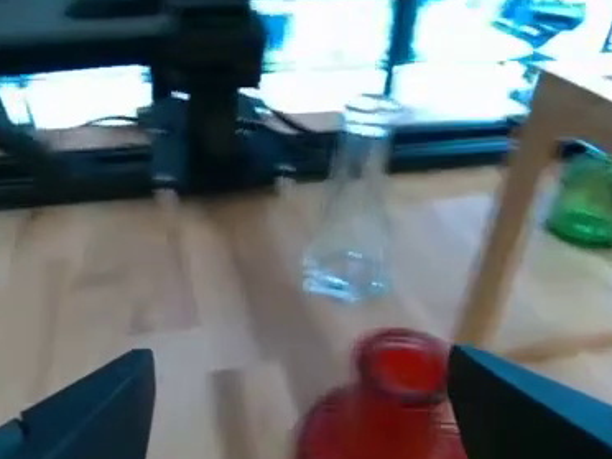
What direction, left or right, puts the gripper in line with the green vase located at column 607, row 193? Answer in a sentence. The answer is right.
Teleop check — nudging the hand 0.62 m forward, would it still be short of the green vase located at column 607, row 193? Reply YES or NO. NO
